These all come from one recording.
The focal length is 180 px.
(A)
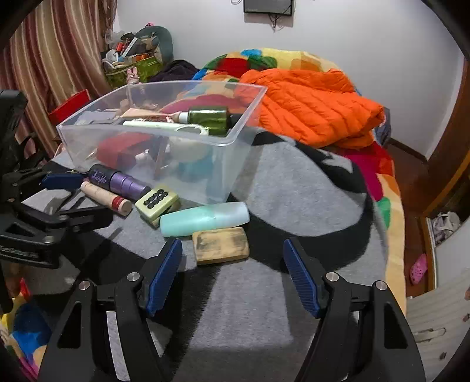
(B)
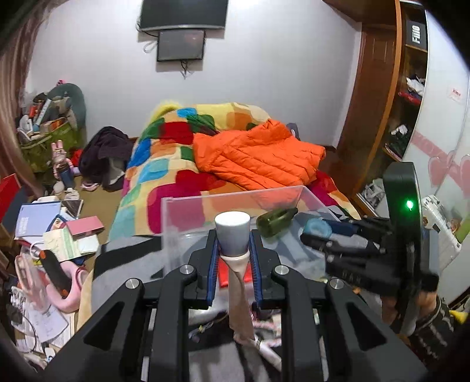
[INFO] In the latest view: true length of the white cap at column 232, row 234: 3.1 cm
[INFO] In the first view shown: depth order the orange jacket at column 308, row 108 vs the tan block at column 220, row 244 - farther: the orange jacket
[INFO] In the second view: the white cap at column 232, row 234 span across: 2.1 cm
